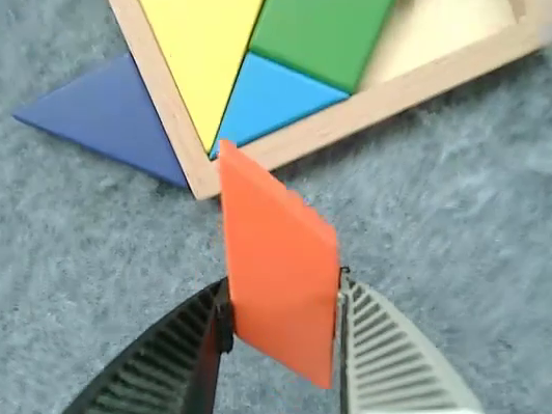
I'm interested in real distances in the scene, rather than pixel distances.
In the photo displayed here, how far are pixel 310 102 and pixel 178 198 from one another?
0.186 ft

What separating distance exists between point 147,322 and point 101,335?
0.064ft

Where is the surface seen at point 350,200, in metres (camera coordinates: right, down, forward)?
(0.025, -0.002, 0.157)

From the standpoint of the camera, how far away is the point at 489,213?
0.497 ft

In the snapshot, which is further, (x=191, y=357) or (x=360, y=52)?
(x=360, y=52)

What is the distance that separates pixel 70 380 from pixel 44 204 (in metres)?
0.067

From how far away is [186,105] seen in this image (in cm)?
15.1

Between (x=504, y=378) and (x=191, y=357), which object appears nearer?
(x=191, y=357)

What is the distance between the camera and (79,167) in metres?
0.167

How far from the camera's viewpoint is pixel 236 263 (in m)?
0.117

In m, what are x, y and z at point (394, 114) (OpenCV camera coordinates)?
(0.038, -0.029, 0.152)

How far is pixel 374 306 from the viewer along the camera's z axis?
0.108m

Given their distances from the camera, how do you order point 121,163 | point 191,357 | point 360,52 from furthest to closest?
point 121,163
point 360,52
point 191,357

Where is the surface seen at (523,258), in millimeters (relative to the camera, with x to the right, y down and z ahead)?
(79, 17, 152)

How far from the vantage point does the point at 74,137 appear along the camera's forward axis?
0.157m

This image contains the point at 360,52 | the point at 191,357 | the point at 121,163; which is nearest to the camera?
the point at 191,357

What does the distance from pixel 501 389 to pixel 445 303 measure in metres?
0.035

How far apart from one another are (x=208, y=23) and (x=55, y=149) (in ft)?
0.234

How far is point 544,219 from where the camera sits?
14.9 cm

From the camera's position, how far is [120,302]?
171mm

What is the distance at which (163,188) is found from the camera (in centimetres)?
16.4
